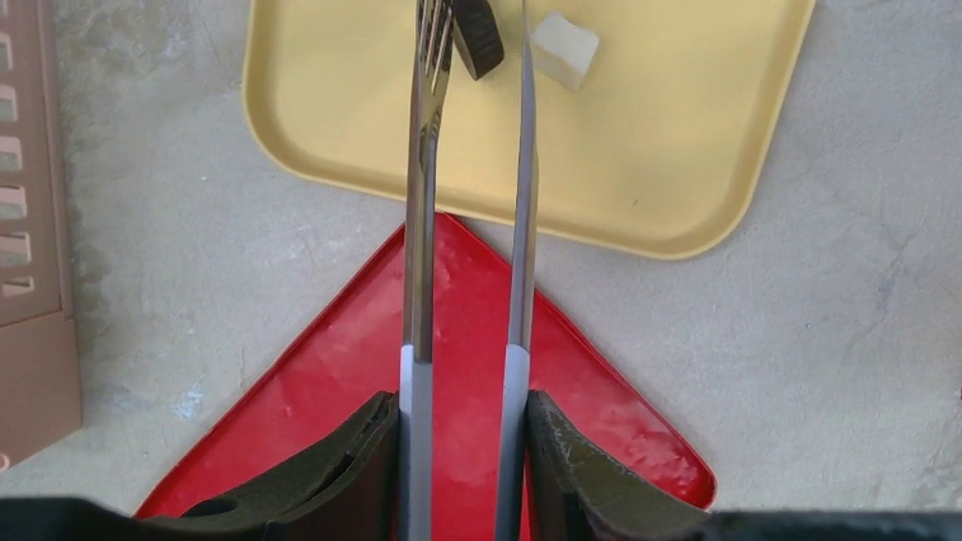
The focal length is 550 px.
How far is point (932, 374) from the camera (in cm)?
25.5
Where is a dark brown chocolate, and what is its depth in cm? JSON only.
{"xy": [479, 38], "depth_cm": 21.3}
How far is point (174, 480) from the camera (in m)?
0.294
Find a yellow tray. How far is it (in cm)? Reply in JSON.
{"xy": [658, 153], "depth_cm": 23.8}
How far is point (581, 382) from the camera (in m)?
0.264
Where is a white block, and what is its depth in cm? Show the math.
Pixel: (564, 51)
Edge pixels: (530, 30), (590, 66)
Span in the image = √((590 - 530)² + (66 - 30)²) = 70 px
True span ≈ 2.7 cm
Depth = focal length · true span / span in the image = 550 · 2.7 / 70 = 21.2 cm
